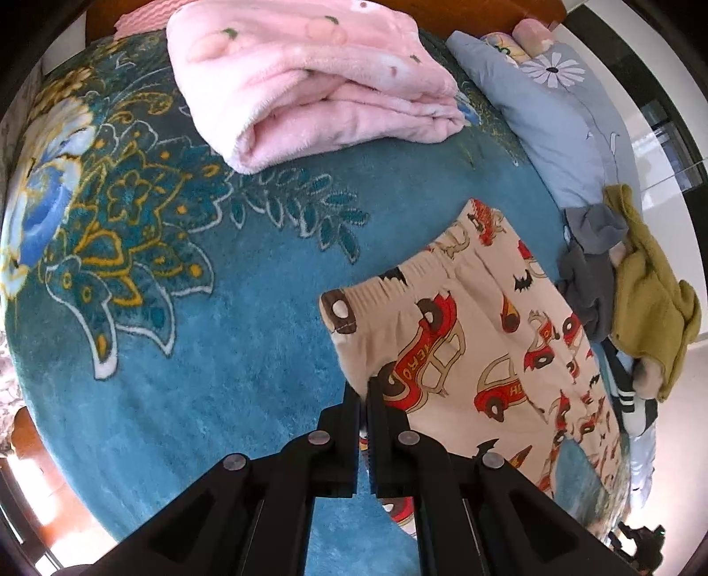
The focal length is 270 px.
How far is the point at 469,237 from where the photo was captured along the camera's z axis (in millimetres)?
221

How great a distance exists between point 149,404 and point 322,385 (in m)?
0.10

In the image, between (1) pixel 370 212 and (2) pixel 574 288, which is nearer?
(1) pixel 370 212

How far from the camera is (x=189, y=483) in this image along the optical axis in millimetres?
99

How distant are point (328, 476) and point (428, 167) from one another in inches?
10.70

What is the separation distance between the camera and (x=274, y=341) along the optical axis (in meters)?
0.14

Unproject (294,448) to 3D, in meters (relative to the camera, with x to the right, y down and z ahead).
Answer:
(-0.018, 0.040, 0.070)

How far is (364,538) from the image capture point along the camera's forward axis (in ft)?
0.42

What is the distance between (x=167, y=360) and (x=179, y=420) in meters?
0.03

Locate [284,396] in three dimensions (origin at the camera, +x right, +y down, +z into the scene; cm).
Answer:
(-3.9, 4.6, 13.6)

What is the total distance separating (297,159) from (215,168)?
0.06 m

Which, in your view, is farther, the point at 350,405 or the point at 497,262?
the point at 497,262

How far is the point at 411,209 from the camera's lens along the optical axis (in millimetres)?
213

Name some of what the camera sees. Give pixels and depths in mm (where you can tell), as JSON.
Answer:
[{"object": "folded pink fleece blanket", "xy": [319, 84], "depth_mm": 134}, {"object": "teal floral blanket", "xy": [199, 354], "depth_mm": 121}, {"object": "grey-blue quilt", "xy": [562, 132]}]

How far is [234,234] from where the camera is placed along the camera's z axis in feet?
0.47

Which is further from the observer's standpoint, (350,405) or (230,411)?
(230,411)

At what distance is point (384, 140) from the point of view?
226 millimetres

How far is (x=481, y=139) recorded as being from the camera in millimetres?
325
